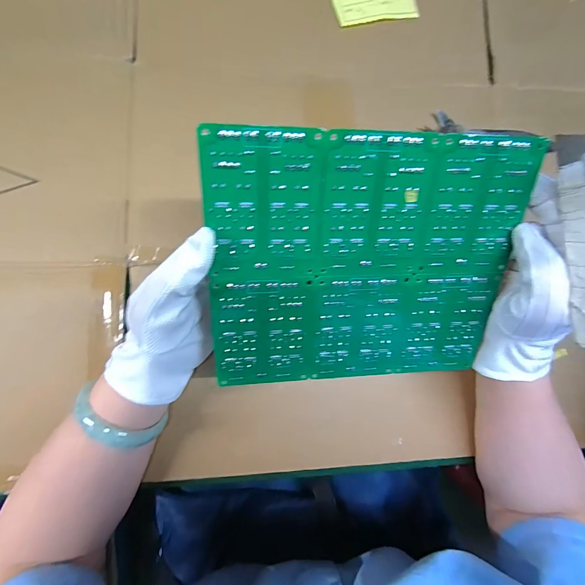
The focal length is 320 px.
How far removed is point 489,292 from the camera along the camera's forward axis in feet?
0.786

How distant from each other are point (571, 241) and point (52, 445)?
0.384 metres

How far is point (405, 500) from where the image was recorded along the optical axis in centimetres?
42.1

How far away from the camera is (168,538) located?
0.441m

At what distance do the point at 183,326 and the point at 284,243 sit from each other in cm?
8.7

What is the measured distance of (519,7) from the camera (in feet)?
1.226

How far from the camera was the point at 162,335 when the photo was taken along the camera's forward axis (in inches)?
8.24

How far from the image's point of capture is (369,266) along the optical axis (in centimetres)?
21.9

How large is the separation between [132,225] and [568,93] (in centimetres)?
47.9

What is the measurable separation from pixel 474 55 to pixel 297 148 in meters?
0.349

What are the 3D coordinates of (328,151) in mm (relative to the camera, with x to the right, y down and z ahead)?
(20, -80, 183)

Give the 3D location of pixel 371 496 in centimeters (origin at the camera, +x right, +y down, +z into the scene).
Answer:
(10.0, 25.8, 40.8)

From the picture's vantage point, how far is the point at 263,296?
21.7cm

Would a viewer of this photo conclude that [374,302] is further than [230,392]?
No

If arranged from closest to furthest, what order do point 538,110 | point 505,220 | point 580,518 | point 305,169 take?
1. point 305,169
2. point 505,220
3. point 580,518
4. point 538,110

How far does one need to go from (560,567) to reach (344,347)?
238mm

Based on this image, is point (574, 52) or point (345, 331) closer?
point (345, 331)

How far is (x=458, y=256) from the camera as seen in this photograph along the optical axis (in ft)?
0.735

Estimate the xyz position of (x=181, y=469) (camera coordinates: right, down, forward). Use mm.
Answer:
(-103, 164, 298)

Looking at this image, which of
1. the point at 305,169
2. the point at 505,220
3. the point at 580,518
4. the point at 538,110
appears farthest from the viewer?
the point at 538,110

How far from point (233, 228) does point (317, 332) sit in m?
0.096

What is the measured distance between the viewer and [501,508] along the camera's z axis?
32.0cm
